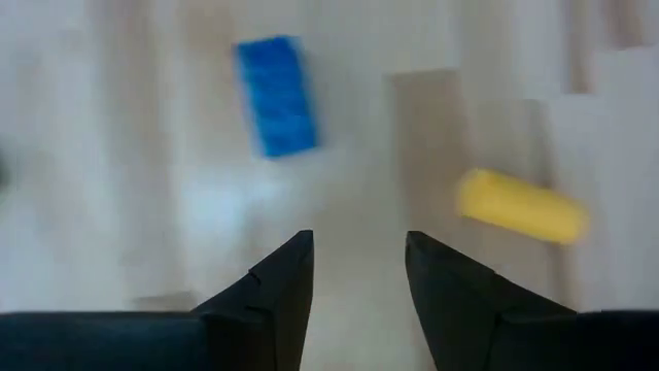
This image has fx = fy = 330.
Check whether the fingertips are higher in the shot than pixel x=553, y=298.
Yes
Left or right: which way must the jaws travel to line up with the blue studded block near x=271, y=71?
Left
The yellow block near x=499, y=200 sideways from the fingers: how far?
8.1 cm right
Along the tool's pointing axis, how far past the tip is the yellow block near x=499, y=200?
7.2 cm
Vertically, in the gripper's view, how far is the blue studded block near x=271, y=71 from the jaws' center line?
5.3 cm up
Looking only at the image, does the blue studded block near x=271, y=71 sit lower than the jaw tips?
No
